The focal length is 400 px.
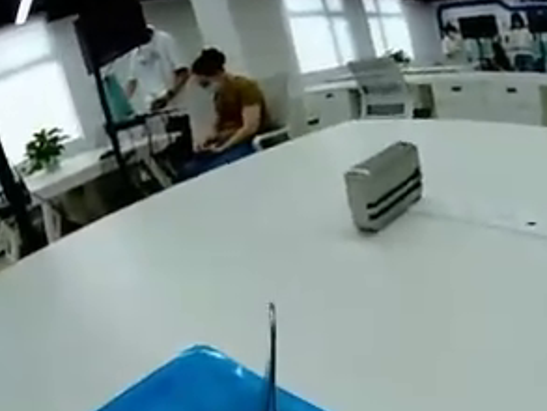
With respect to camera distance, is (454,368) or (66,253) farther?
(66,253)

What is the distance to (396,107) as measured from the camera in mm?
2631

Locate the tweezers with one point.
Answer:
(273, 368)

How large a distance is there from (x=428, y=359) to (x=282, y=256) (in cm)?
19.9

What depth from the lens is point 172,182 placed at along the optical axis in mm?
2245

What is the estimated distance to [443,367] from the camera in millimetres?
202

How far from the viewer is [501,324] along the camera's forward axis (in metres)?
0.222

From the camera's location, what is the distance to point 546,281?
24.9 centimetres

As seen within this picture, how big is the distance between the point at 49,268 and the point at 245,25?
11.369 ft

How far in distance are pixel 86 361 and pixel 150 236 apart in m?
0.272

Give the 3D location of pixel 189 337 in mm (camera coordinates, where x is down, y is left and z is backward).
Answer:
(101, 65, -288)

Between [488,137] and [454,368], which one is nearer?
[454,368]

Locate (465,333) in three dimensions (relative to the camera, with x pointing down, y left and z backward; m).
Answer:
(0.078, -0.125, -0.223)

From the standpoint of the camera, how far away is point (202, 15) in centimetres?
363.4

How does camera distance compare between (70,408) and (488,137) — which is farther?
(488,137)

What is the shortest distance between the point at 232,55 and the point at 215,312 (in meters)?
3.611

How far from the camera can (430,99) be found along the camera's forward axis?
2.483m

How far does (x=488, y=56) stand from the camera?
4.202 meters
